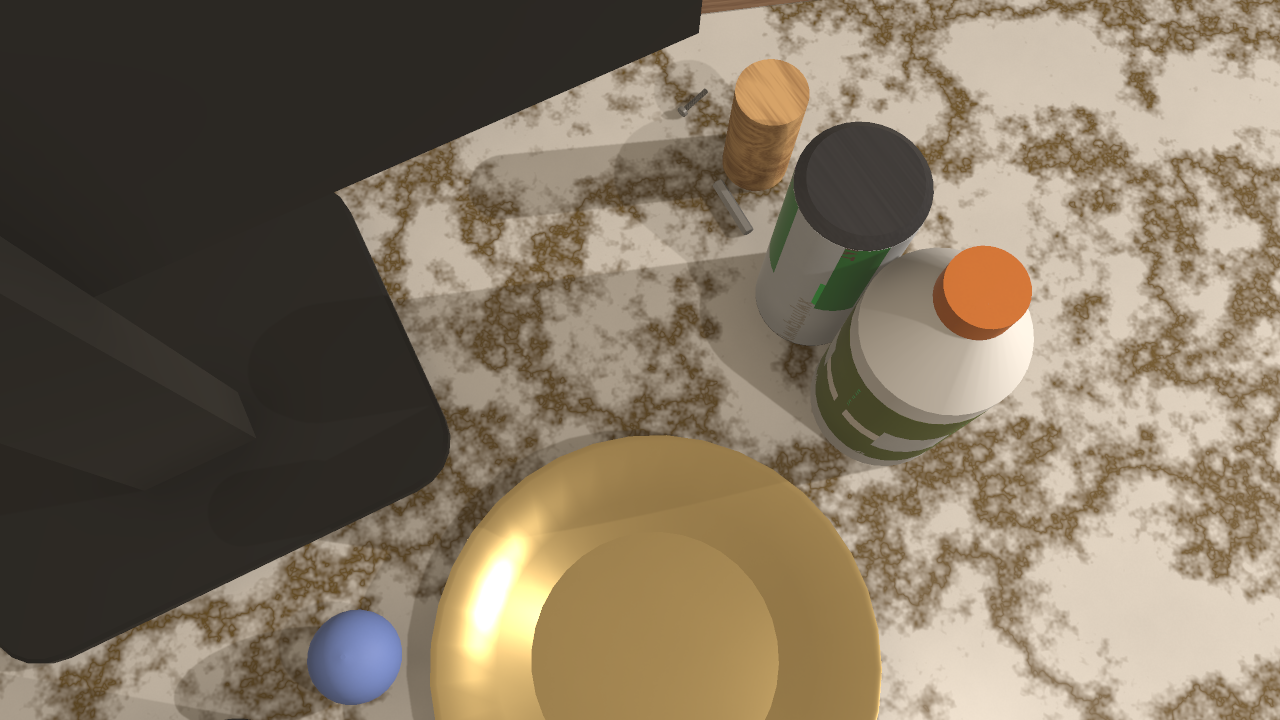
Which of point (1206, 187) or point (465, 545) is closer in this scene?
point (465, 545)

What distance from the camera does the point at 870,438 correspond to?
17.78 inches

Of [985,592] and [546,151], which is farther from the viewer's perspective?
[546,151]

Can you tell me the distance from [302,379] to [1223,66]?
0.505m

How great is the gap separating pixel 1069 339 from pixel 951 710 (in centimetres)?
18.8

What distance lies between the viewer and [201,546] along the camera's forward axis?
1.549 feet

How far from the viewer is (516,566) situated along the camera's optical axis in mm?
469

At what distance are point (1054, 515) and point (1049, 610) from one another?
44mm

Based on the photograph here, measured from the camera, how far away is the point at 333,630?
1.437ft

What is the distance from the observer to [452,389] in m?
0.503

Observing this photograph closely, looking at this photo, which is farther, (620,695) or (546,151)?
(546,151)

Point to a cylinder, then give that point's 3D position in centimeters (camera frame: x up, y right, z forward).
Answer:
[764, 123], at (10.6, 5.6, 46.7)

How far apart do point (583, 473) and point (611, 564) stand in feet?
0.145

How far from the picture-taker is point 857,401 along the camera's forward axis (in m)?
0.427

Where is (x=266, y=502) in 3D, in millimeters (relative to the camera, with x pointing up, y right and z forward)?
(-66, -172, 478)

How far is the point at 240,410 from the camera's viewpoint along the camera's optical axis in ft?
1.579

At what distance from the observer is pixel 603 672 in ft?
1.524

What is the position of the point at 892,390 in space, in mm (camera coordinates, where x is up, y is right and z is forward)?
(-11, 95, 390)
